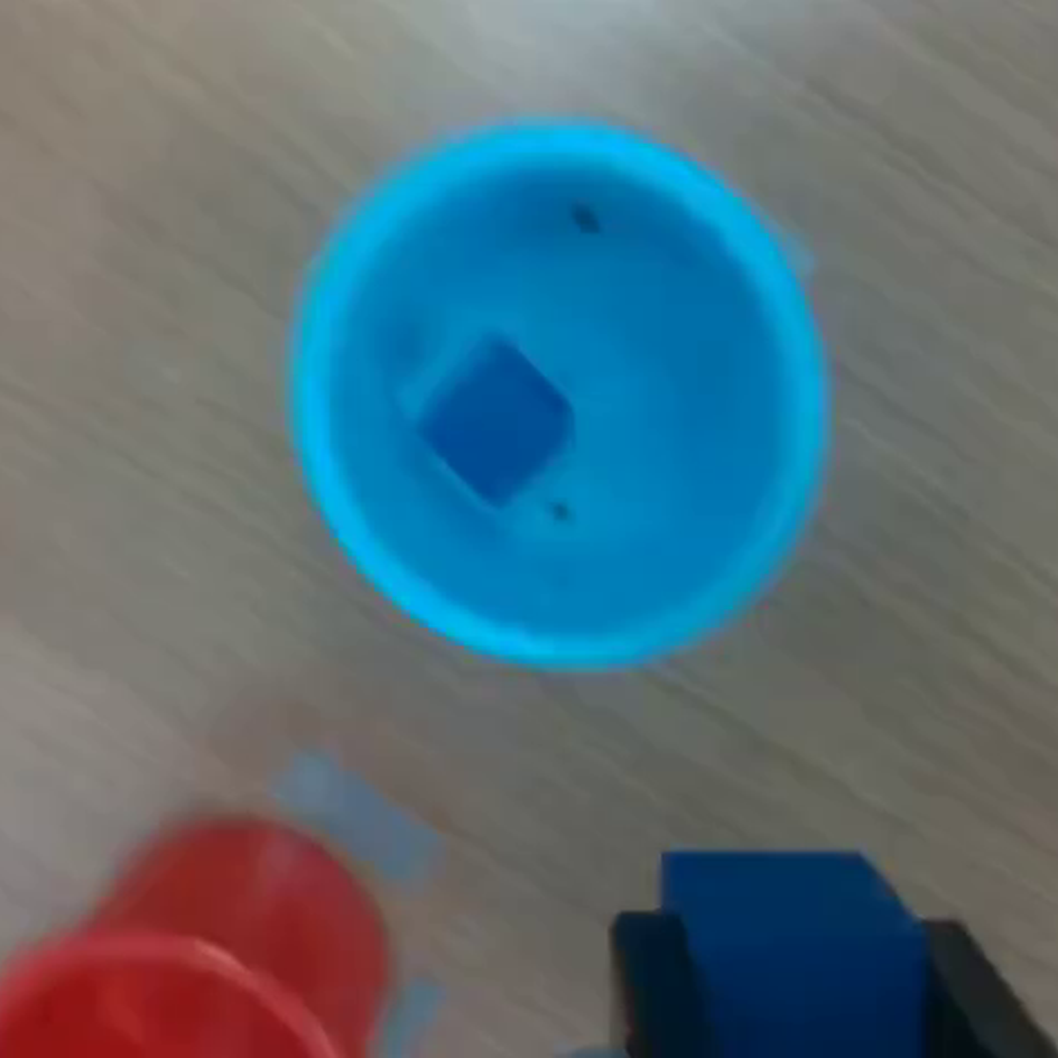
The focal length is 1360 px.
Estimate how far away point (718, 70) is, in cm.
30.9
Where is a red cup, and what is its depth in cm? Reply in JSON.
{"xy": [236, 944], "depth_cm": 29.9}
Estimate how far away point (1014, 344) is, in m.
0.316
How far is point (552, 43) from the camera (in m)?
0.311
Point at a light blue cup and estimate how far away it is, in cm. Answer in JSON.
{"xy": [559, 384], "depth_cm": 32.4}
